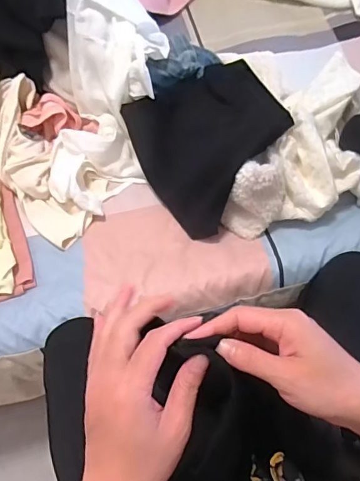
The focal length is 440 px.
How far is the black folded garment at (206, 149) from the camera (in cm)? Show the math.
Opposite edges: (147, 181), (291, 115)
True span ≈ 27.8 cm
Span in pixels = √((291 − 147)² + (181 − 115)²) = 158 px
Depth = focal length × true span / span in pixels = 440 × 27.8 / 158 = 77.4 cm
